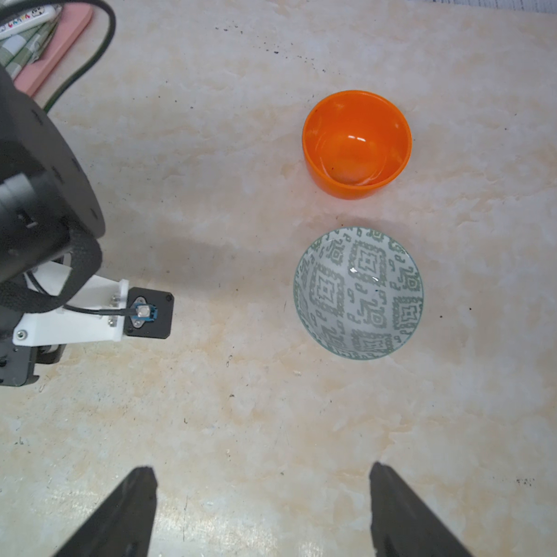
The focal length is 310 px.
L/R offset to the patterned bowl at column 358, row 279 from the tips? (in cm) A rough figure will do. right: 9 centimeters
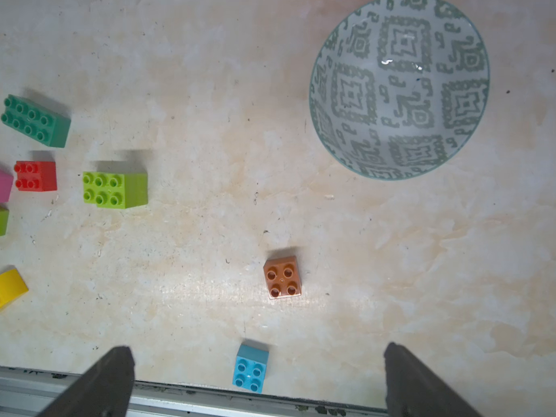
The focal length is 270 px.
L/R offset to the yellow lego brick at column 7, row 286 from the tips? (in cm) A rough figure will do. left: 31 centimeters
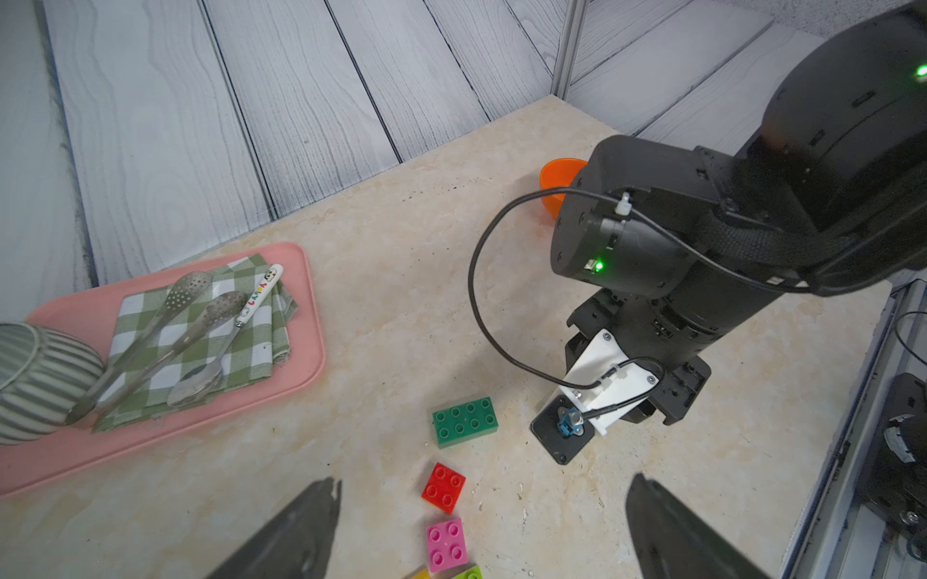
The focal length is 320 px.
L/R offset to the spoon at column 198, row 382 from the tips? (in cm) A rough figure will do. left: 28 centimeters
